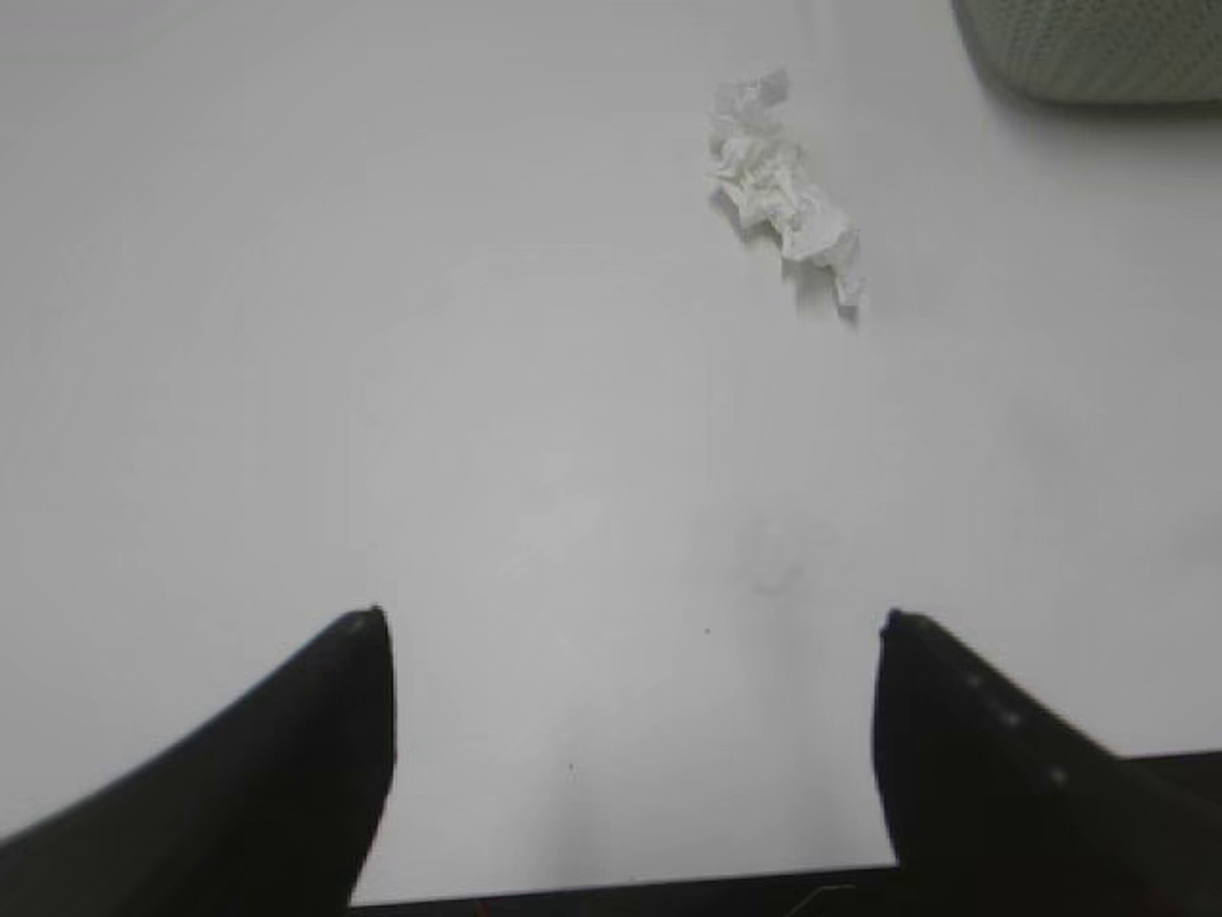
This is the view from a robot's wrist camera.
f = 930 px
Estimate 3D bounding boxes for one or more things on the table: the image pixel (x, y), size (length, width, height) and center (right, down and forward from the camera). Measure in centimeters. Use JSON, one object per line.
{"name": "crumpled white tissue", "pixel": [760, 167], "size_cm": [9.1, 3.3, 4.2], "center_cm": [6.2, -9.6, 34.5]}

